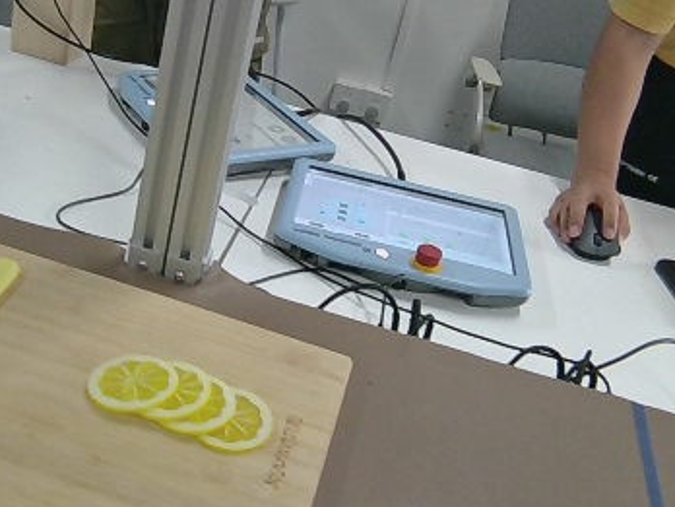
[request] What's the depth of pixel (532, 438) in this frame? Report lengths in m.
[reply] around 0.688 m
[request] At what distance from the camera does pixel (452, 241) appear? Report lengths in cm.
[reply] around 108.5 cm
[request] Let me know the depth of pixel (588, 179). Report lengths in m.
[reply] around 1.287 m
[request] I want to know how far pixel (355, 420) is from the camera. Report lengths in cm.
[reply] around 65.4 cm
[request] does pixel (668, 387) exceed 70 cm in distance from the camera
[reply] yes
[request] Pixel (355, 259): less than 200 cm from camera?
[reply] yes
